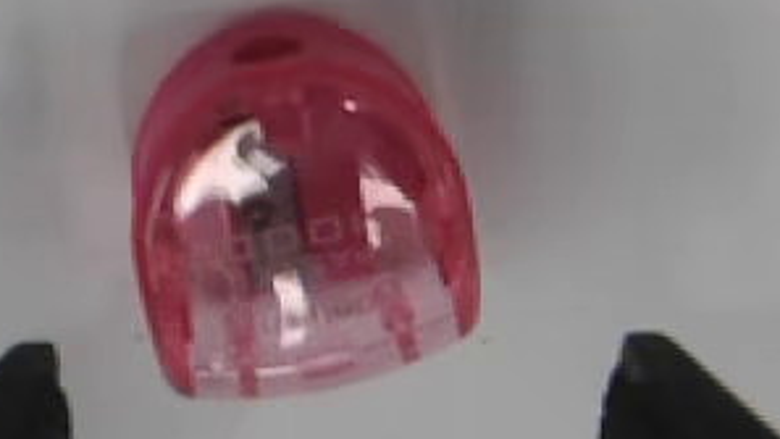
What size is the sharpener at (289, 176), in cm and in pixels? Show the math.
True span ≈ 4.3 cm
Endpoints: (253, 14), (335, 383)
Span in pixels = √((335 − 253)² + (383 − 14)²) = 378 px
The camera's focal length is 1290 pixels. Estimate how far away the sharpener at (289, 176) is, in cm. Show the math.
Distance = focal length × true span ÷ span in pixels = 1290 × 4.3 ÷ 378 = 14.7 cm
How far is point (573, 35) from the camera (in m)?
0.15
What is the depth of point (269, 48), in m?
0.13
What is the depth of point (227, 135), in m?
0.13
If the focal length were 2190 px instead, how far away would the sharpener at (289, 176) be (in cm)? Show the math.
Distance = focal length × true span ÷ span in pixels = 2190 × 4.3 ÷ 378 = 24.9 cm
